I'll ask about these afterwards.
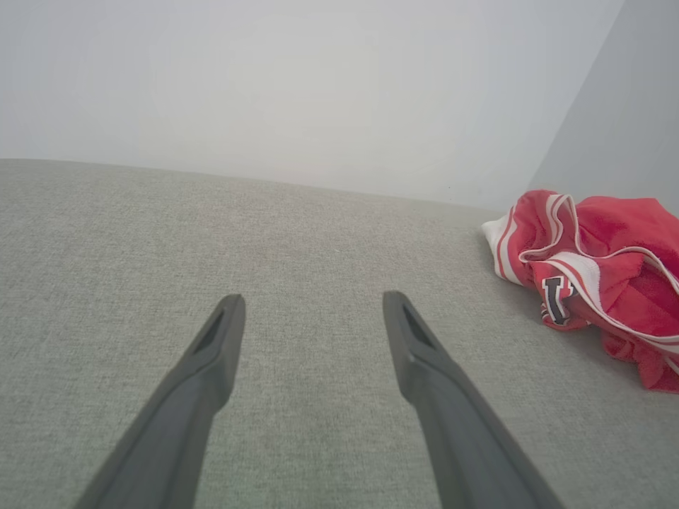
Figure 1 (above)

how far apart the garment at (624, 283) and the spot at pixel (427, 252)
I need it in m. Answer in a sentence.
I get 0.141 m.
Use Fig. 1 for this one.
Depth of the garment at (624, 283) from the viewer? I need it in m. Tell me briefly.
Maybe 0.251 m.
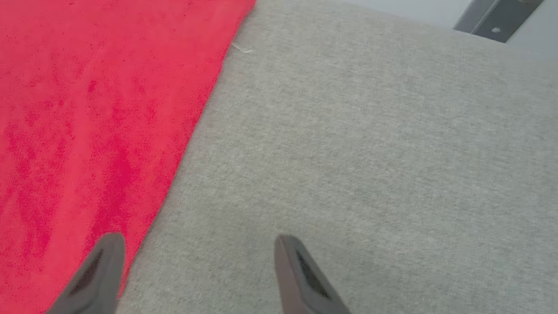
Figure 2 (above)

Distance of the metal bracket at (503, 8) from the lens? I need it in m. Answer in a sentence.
I'd say 0.542 m.
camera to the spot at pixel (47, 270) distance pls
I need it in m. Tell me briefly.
Roughly 0.195 m from the viewpoint.
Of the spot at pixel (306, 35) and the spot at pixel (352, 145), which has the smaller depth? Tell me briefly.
Should be the spot at pixel (352, 145).
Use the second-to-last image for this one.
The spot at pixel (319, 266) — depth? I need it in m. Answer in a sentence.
The spot at pixel (319, 266) sits about 0.272 m away.
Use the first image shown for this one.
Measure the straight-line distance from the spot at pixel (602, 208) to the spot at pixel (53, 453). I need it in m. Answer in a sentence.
I'd say 0.381 m.
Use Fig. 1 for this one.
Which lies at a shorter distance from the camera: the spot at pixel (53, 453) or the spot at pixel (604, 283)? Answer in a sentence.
The spot at pixel (53, 453) is closer.
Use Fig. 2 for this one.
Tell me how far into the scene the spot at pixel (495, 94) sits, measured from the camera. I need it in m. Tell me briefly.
Around 0.309 m.
